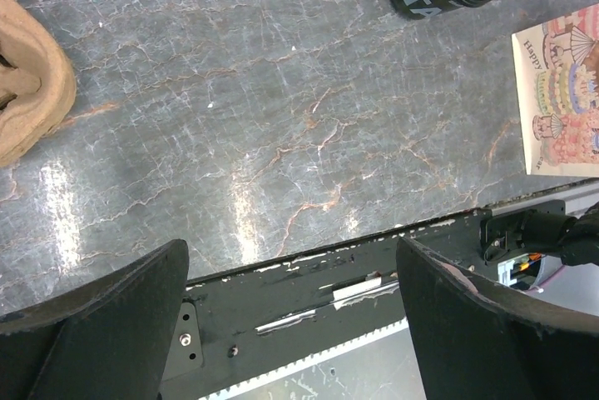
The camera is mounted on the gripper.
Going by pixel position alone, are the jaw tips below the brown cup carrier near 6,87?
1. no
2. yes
2.
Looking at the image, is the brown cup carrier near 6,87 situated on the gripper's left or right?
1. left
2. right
1.
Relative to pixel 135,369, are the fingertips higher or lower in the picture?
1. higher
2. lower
1.
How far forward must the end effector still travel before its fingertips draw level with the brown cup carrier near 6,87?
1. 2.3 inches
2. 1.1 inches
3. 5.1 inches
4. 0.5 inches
3.
